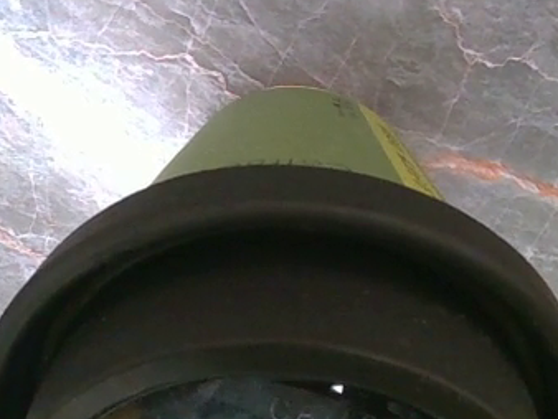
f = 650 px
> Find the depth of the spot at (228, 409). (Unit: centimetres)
about 8 centimetres
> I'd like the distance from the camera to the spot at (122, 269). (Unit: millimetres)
about 83 millimetres
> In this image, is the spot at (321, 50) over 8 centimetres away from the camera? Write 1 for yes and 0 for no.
1
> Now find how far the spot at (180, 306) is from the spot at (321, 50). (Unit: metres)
about 0.12 metres
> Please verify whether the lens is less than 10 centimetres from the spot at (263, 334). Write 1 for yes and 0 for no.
1
